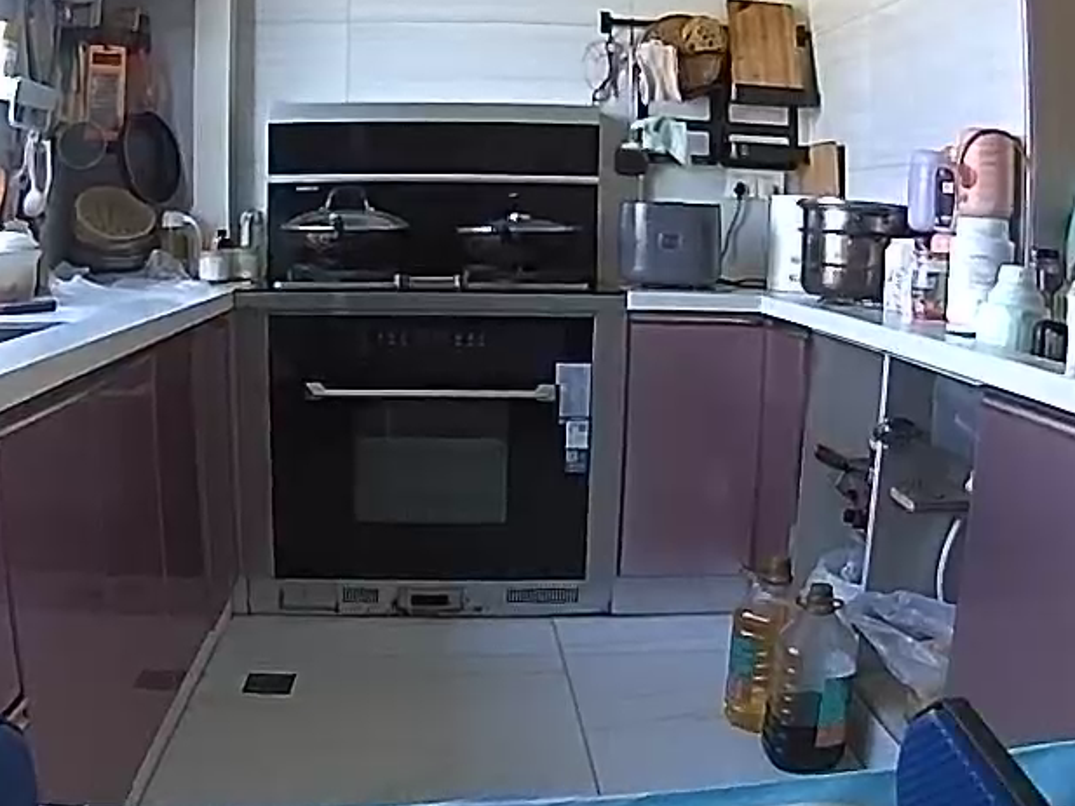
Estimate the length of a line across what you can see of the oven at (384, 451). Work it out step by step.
Real size: about 87.4 cm
Edge pixels: (242, 449), (615, 455)
Apparent size = sqrt((615 - 242)^2 + (455 - 449)^2) = 373 px
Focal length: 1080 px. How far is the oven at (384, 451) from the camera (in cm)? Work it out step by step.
Depth = focal length * real size / apparent size = 1080 * 87.4 / 373 = 253.1 cm
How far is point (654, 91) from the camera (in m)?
2.84
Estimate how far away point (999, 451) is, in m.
1.36
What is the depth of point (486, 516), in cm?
254.0
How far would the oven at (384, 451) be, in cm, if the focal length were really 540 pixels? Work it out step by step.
Depth = focal length * real size / apparent size = 540 * 87.4 / 373 = 126.5 cm
